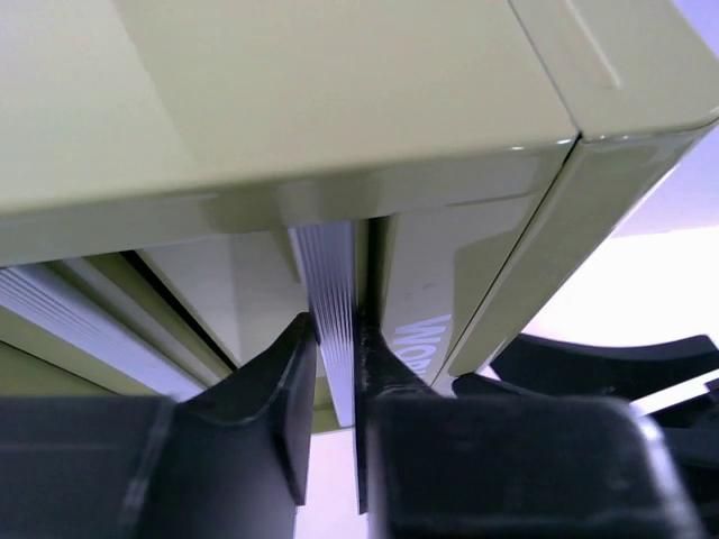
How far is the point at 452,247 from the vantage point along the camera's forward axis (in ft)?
0.312

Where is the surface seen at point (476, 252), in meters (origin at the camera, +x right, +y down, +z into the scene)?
(0.028, -0.005, 0.098)

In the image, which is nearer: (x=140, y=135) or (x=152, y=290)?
(x=140, y=135)

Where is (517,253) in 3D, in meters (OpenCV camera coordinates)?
(0.039, -0.005, 0.102)

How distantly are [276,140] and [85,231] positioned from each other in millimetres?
35

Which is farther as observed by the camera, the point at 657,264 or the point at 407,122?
the point at 657,264

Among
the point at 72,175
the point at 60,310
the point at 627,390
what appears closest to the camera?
the point at 72,175

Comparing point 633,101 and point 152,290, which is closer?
point 633,101

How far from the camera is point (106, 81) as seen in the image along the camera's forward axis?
7.2 centimetres

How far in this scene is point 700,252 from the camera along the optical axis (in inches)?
29.68

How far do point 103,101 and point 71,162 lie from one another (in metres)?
0.012

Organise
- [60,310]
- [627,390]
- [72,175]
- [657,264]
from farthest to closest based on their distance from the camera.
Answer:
1. [657,264]
2. [627,390]
3. [60,310]
4. [72,175]

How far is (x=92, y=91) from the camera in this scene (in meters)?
0.072

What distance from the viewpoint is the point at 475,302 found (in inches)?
4.96

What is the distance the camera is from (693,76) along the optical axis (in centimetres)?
7.1

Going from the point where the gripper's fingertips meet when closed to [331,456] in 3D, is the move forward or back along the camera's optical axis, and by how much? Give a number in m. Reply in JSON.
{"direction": "forward", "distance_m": 0.470}

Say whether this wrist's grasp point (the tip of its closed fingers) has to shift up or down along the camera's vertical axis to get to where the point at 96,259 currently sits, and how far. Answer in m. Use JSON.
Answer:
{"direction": "up", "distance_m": 0.020}

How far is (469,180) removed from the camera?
0.241ft

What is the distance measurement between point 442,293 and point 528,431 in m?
0.079

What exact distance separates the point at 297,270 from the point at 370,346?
0.027 metres

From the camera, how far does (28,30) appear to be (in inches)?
2.97

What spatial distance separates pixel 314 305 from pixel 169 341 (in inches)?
2.03

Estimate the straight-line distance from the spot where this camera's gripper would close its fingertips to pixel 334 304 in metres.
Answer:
0.033

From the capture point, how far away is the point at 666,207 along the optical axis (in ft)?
2.259

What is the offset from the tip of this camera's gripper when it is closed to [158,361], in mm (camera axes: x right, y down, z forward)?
(-57, 12, -7)

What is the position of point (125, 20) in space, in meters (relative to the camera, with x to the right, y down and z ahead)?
(-0.039, -0.044, 0.076)

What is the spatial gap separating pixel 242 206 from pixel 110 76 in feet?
0.103
